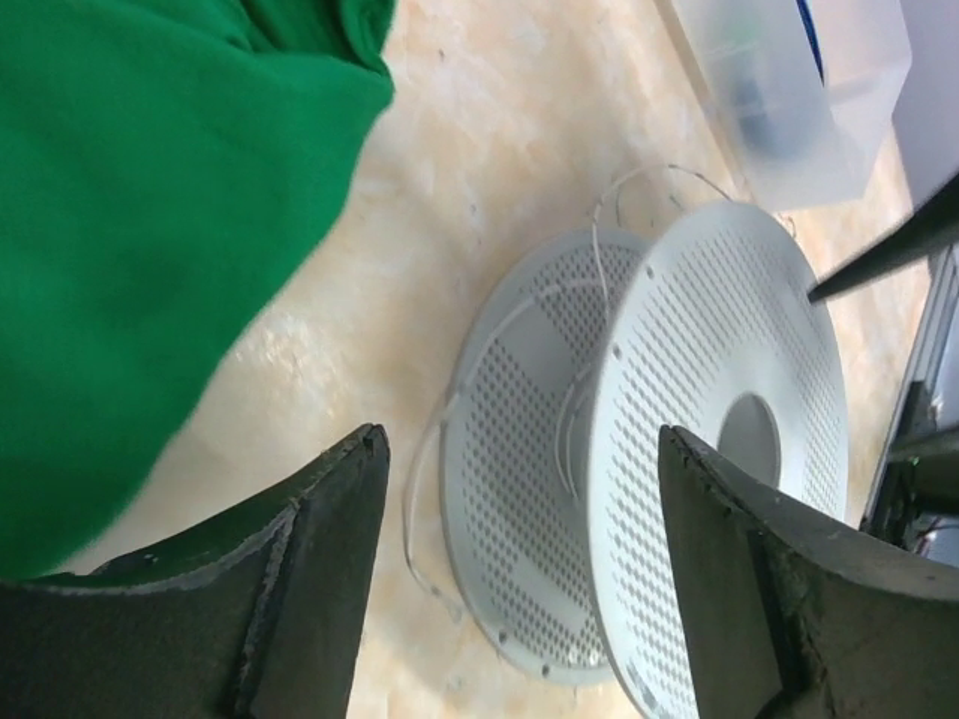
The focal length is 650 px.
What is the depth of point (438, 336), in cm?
22.4
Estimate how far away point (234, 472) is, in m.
0.174
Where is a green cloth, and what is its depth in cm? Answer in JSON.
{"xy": [122, 138], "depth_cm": 11.9}
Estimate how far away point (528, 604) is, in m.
0.252
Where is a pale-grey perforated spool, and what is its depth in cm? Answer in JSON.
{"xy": [514, 531], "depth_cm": 24.7}
